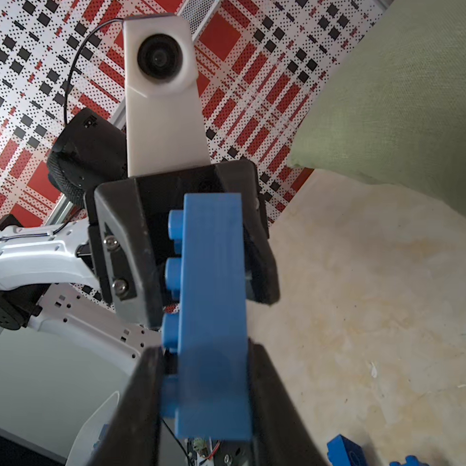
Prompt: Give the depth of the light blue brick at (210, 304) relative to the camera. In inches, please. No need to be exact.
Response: 4 inches

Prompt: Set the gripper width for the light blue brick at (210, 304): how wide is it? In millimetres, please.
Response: 26 millimetres

